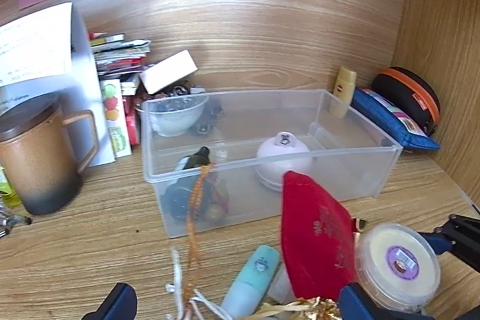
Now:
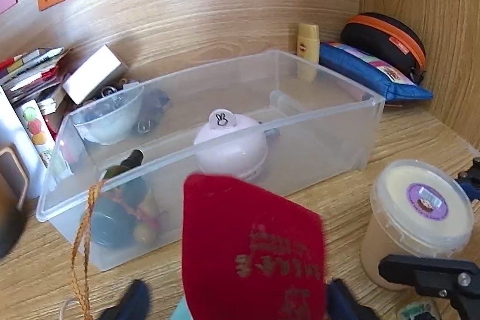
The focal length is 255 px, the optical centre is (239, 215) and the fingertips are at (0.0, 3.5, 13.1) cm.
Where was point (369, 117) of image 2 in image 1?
[387, 160]
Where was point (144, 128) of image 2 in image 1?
[203, 130]
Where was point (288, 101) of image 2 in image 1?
[325, 134]
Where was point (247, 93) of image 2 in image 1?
[288, 118]
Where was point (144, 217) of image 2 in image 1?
[218, 200]
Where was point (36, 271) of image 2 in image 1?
[95, 230]
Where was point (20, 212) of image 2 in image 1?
[79, 175]
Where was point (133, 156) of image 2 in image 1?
[202, 151]
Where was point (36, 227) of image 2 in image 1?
[95, 192]
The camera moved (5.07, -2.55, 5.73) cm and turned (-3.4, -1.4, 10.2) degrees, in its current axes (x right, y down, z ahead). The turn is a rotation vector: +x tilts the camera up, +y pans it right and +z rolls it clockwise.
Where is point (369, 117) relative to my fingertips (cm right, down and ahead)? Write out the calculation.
Match in image 1: (387, 160)
Lens distortion: too large to triangulate
Estimated depth ≈ 17.5 cm
Right of the camera ≈ 10.5 cm
Down from the camera ≈ -7.8 cm
Offset = (right, down, depth) - fingertips = (10.5, -7.8, 17.5) - (0.0, 3.5, 13.1) = (10.5, -11.3, 4.4) cm
Is that point where the fingertips would close? no
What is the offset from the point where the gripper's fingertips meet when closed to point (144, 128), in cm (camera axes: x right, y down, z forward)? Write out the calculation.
Match in image 1: (203, 130)
Lens distortion: too large to triangulate
Estimated depth ≈ 27.2 cm
Right of the camera ≈ -11.1 cm
Down from the camera ≈ -10.2 cm
Offset = (right, down, depth) - fingertips = (-11.1, -10.2, 27.2) - (0.0, 3.5, 13.1) = (-11.1, -13.7, 14.1) cm
Is that point where the fingertips would close? no
